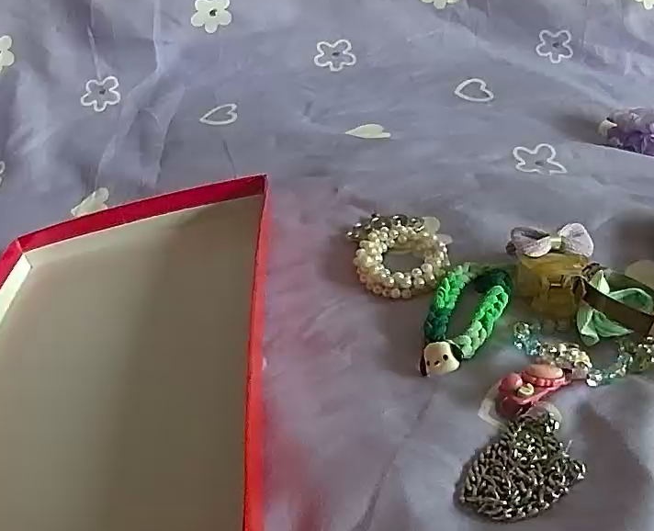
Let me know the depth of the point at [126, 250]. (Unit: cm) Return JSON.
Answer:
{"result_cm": 39.7}
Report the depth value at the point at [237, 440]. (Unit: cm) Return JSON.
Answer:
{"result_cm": 23.7}
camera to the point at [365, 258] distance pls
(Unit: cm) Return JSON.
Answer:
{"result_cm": 33.1}
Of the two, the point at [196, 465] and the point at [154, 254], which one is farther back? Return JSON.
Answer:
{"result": "point at [154, 254]"}
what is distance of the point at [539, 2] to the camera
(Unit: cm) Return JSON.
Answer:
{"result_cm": 56.2}
